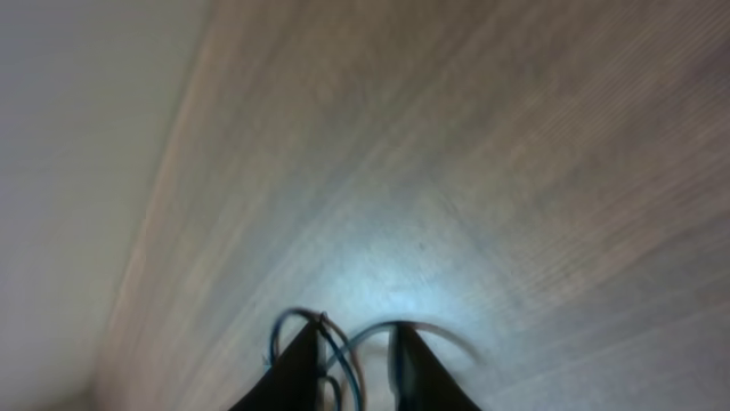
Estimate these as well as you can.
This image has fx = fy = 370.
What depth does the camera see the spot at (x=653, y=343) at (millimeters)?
about 171 millimeters
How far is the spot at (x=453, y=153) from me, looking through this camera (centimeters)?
about 22.3 centimeters
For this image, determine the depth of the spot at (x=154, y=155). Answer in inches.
about 18.7 inches
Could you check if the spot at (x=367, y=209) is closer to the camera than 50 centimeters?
yes
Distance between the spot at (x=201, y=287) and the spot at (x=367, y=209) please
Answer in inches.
about 11.3 inches
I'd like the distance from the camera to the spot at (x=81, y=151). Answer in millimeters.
about 410 millimeters
